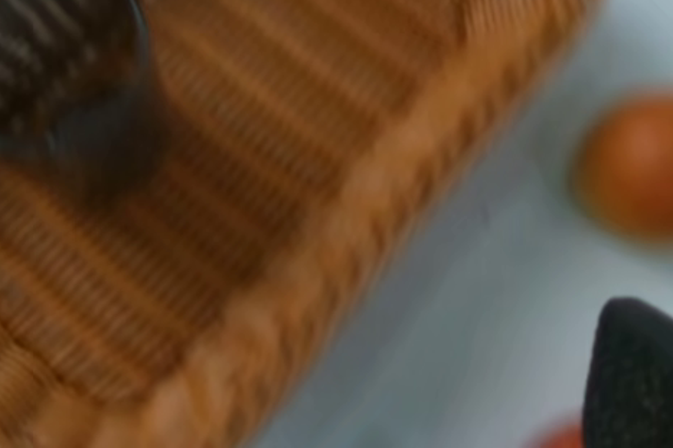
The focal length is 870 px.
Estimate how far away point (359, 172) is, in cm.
34.9
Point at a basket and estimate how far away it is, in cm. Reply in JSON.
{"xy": [434, 118], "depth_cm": 31.5}
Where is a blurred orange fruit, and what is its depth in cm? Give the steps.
Position in the image: (634, 164)
Endpoints: (625, 101), (625, 232)
Apparent span = 232 - 101 = 131 px
Actual span ≈ 5.0 cm
Distance = focal length × actual span / apparent span = 870 × 5.0 / 131 = 33.2 cm
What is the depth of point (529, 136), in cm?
36.9
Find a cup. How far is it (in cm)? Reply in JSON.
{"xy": [38, 52], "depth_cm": 36.8}
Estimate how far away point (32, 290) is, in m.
0.356
